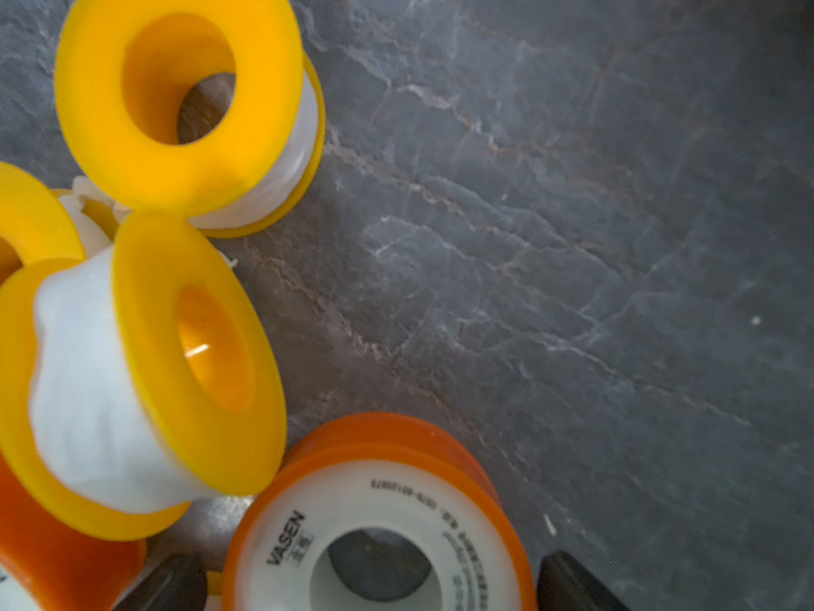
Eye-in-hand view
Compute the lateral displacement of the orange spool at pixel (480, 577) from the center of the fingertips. Right 24 mm
